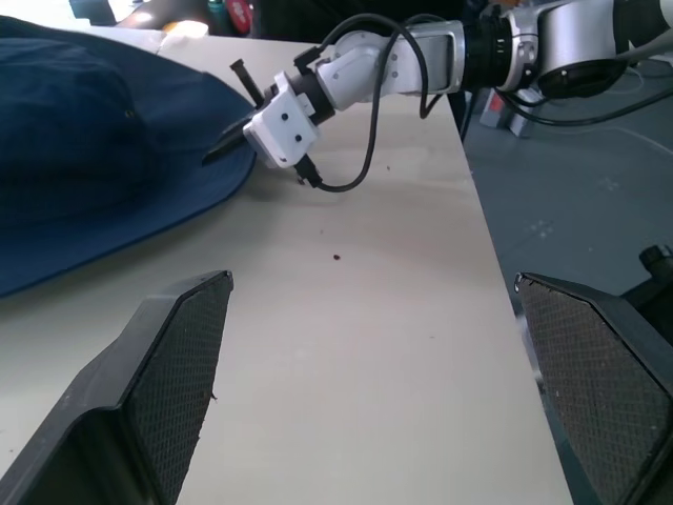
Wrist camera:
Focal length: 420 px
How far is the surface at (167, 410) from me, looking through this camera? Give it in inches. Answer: around 2.7 in
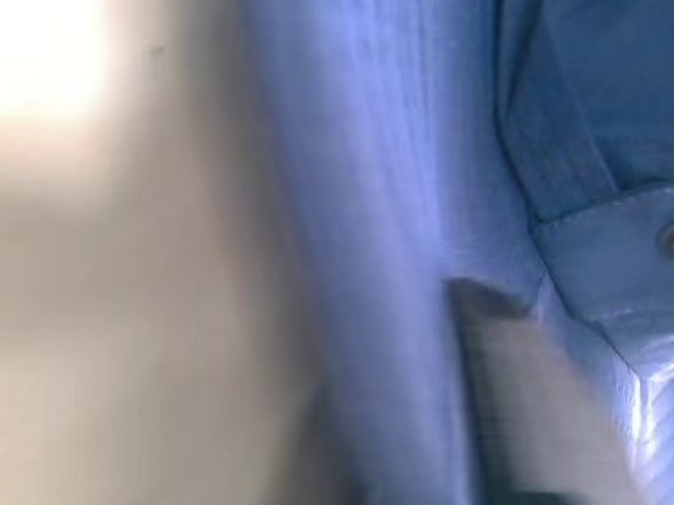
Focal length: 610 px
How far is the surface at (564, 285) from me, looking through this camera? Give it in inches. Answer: around 4.4 in
